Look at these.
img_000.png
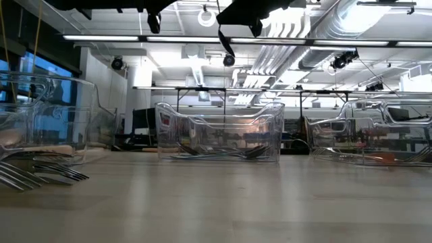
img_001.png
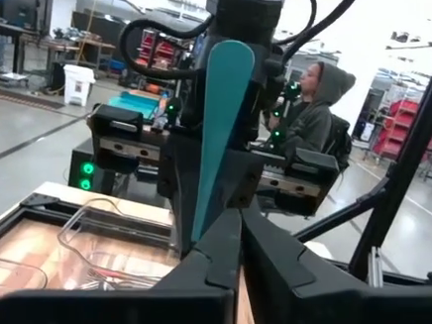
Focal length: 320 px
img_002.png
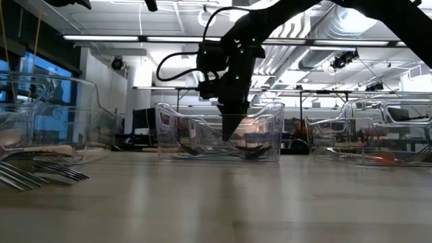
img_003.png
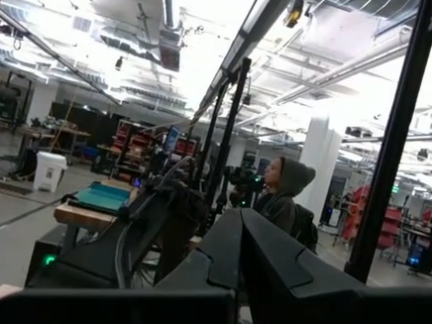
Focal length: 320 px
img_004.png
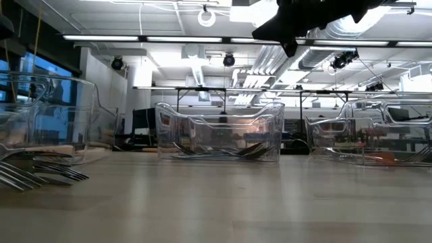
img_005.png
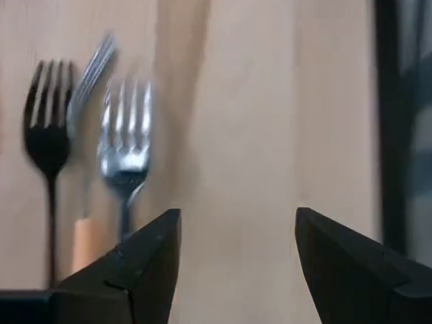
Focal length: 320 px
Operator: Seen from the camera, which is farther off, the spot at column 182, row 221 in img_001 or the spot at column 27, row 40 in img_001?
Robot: spot at column 27, row 40 in img_001
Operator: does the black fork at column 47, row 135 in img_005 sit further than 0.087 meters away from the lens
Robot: yes
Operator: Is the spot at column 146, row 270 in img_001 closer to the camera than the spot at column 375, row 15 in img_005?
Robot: no
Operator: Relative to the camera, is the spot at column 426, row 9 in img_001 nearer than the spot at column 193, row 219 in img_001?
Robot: no
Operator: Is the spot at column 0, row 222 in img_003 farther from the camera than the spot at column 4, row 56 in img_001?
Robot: no
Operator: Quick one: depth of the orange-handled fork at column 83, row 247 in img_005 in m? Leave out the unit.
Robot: 0.154
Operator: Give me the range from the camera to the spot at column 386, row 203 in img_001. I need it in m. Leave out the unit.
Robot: 0.656
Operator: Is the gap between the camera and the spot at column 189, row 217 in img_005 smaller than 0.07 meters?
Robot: no
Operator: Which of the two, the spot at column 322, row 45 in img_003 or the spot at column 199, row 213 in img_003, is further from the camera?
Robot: spot at column 322, row 45 in img_003
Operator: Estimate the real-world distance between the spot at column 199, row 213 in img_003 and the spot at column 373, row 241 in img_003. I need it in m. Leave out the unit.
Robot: 0.412
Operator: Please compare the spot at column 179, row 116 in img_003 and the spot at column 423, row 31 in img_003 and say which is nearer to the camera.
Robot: spot at column 423, row 31 in img_003
